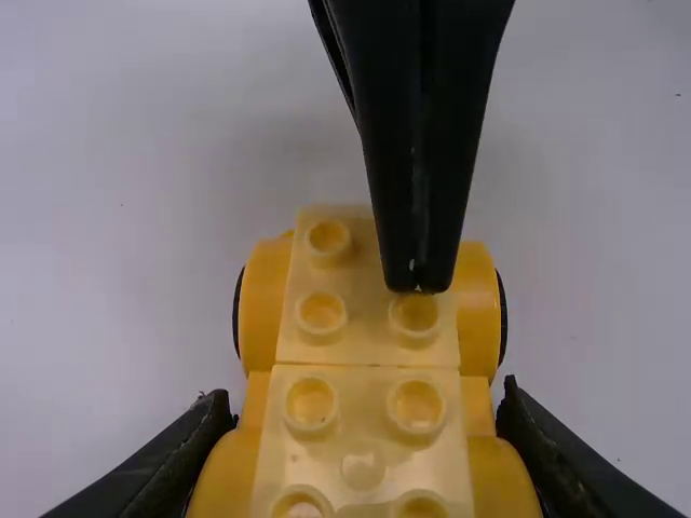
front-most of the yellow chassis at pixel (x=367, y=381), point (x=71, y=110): The yellow chassis at pixel (x=367, y=381)
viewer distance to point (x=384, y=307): 2.9 in
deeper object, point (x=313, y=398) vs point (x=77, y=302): Point (x=77, y=302)
